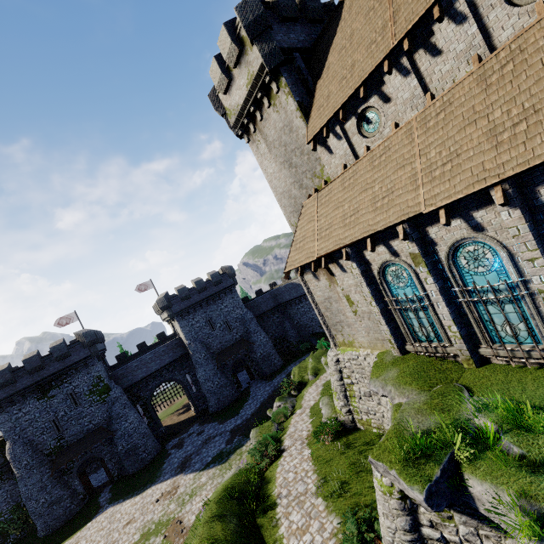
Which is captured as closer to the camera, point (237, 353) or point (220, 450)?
point (220, 450)

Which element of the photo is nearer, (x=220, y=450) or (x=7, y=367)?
(x=220, y=450)

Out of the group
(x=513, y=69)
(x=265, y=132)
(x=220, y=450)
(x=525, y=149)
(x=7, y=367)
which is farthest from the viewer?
(x=7, y=367)

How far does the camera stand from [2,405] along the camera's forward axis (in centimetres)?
2825

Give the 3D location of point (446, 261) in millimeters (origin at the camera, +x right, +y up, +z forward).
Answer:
(6021, 366, 9375)

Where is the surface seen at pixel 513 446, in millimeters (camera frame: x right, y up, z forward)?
(5762, -4162, 6480)

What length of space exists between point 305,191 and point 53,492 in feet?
127

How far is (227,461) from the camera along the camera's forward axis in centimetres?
2402

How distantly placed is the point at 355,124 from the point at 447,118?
535cm

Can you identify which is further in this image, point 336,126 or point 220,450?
point 220,450

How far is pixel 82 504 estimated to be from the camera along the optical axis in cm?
2912

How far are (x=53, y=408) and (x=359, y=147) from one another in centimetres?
3908

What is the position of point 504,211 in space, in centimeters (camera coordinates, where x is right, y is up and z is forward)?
(622, 163, 728)

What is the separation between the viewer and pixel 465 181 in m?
7.83

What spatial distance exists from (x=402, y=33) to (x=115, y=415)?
41.0 meters

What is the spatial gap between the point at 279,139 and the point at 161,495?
30.6 meters

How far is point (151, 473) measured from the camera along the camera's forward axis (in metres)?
29.1

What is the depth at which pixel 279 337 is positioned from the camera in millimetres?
45469

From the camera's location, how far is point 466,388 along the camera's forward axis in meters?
9.20

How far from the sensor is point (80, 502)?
1145 inches

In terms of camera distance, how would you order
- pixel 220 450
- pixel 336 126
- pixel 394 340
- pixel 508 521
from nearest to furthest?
pixel 508 521 < pixel 394 340 < pixel 336 126 < pixel 220 450

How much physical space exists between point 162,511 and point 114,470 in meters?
13.5

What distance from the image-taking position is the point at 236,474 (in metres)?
16.5
